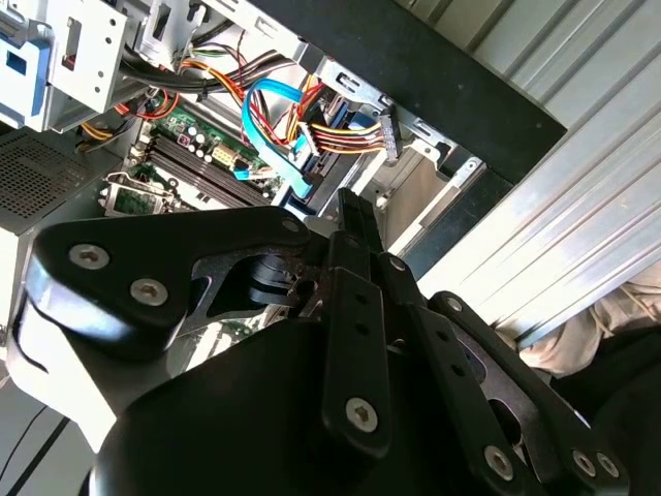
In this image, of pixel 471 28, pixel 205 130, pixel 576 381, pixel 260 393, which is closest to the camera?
pixel 260 393

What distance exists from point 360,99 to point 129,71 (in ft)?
0.571

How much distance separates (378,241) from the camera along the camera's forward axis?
14.4 cm

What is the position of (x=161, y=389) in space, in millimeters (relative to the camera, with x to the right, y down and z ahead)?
(-25, 22, 62)

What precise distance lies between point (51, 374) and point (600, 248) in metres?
0.481

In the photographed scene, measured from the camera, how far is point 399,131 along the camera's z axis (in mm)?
213

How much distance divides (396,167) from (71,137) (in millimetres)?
335

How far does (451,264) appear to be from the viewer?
0.464 metres

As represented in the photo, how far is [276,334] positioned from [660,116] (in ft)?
1.351

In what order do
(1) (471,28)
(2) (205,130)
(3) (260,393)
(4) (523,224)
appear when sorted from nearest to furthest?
(3) (260,393) < (1) (471,28) < (2) (205,130) < (4) (523,224)

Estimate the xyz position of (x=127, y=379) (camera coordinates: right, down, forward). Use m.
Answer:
(-0.034, 0.023, 0.069)

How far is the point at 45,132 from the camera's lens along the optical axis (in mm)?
405

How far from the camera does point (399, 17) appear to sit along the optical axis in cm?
18.1

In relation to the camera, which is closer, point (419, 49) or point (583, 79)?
point (419, 49)

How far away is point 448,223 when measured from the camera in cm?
23.6

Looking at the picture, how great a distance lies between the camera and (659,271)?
63.5 centimetres

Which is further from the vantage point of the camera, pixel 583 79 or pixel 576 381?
pixel 576 381

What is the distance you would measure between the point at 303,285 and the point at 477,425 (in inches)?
2.32

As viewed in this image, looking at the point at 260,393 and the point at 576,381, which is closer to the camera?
the point at 260,393

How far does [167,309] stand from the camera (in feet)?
0.238

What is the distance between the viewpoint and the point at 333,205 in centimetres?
26.3

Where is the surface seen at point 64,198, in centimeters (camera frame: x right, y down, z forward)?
(-23.6, -4.2, 36.2)
